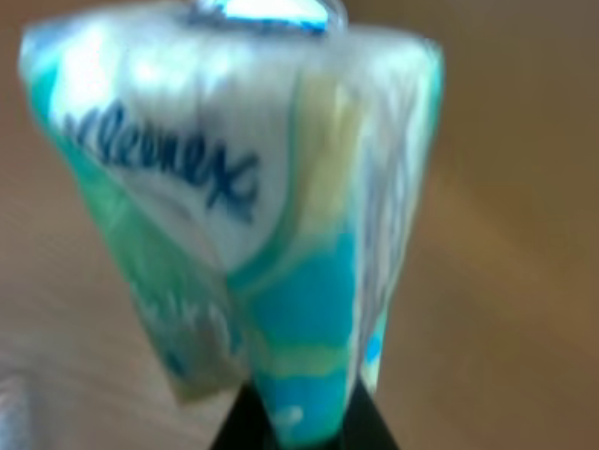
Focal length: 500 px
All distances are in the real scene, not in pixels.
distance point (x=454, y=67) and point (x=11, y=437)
Somewhere around 36.1 cm.

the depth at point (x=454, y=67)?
34.8 cm or so.

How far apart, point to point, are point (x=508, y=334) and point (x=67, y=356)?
Somewhere around 32.2 cm.

